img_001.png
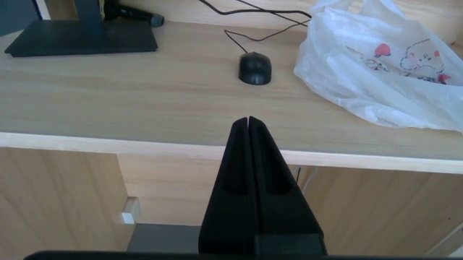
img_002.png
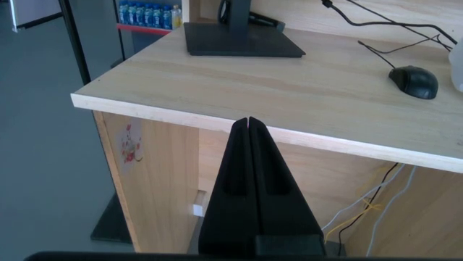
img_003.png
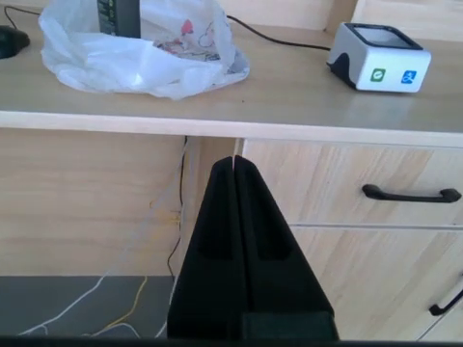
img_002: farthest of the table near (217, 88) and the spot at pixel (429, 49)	the spot at pixel (429, 49)
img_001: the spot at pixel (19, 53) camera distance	37.5 cm
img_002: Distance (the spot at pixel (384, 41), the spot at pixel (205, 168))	73.0 cm
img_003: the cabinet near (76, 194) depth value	92.7 cm
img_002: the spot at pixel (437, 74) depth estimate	45.0 cm
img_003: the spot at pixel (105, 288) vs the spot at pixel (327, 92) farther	the spot at pixel (105, 288)
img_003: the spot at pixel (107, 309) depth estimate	107.2 cm
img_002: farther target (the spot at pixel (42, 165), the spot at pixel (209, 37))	the spot at pixel (42, 165)
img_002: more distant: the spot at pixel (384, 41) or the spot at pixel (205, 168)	the spot at pixel (205, 168)
